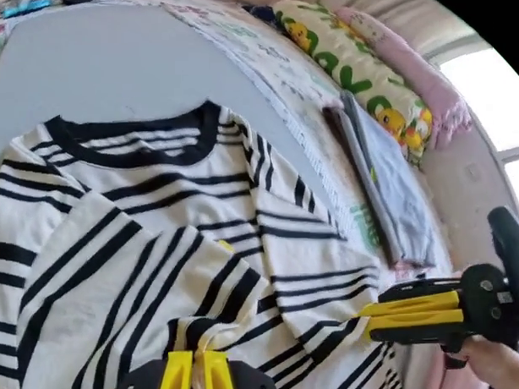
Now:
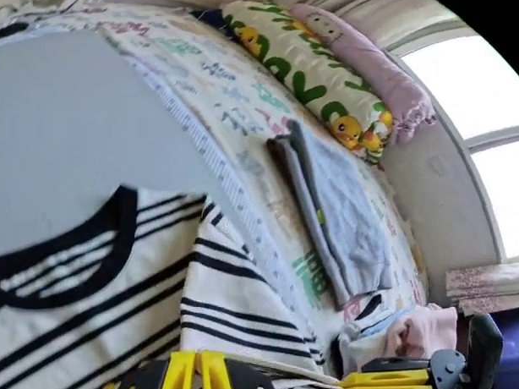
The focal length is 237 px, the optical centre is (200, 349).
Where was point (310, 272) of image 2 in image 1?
[366, 223]
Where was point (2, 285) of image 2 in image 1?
[82, 144]
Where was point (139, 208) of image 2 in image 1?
[220, 122]
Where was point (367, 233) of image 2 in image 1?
[414, 205]
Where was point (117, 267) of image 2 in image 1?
[199, 155]
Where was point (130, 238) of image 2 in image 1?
[212, 140]
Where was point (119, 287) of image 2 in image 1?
[201, 173]
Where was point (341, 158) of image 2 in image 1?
[388, 139]
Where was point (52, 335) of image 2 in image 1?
[132, 192]
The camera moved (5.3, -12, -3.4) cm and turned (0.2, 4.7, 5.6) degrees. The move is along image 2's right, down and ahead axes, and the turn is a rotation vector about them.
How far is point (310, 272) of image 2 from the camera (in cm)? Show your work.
Same point in image 1: (366, 223)
Lens distortion: too large to triangulate
Depth: about 39.7 cm
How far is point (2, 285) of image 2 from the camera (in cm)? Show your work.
Same point in image 1: (82, 144)
Lens distortion: too large to triangulate
Depth: about 18.6 cm
